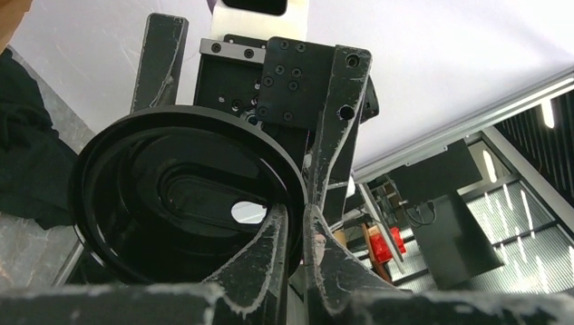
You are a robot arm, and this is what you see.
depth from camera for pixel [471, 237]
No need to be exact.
It's roughly 3.76 m from the lens.
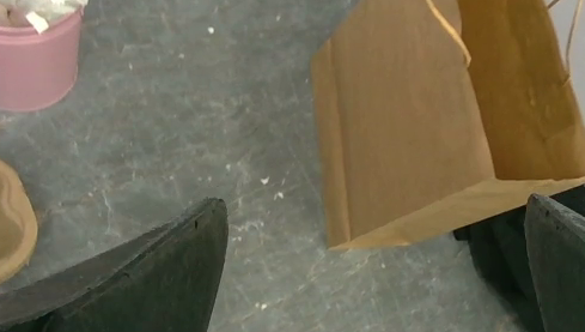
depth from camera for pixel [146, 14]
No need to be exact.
It's roughly 0.64 m from the lens.
